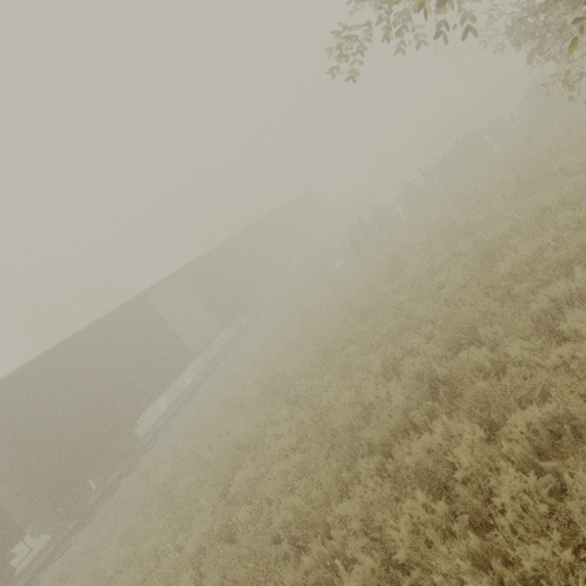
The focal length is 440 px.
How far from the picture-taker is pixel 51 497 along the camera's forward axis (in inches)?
489

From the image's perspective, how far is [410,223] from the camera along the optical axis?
57.6 ft

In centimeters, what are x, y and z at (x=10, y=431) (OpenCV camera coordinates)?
(-786, 378, 1244)

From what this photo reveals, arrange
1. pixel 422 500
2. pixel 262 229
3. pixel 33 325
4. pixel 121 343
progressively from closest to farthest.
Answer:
pixel 422 500, pixel 121 343, pixel 262 229, pixel 33 325

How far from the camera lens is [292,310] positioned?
2172cm

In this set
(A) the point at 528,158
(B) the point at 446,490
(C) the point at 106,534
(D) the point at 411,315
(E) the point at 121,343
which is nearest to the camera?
(B) the point at 446,490

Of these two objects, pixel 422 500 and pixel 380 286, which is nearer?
pixel 422 500

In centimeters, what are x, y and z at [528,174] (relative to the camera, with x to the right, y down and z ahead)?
(627, -321, 1163)

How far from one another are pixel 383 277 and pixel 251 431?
6.59 meters

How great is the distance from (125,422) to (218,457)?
5.92 meters

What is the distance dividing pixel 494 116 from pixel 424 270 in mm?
32866

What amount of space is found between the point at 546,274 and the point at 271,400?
751 cm

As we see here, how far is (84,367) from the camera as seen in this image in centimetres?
1512

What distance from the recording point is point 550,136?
13.9 meters

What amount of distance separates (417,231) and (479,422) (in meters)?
11.9

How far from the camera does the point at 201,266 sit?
2318 centimetres

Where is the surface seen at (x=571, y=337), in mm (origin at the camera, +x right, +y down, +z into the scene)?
(3498, 534, 5702)

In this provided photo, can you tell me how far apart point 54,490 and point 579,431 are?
1297cm

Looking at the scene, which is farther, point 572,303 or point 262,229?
point 262,229

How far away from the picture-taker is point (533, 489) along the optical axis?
13.7 feet

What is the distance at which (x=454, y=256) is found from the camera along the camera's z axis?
1150 centimetres

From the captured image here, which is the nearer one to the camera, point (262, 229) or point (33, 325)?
point (262, 229)
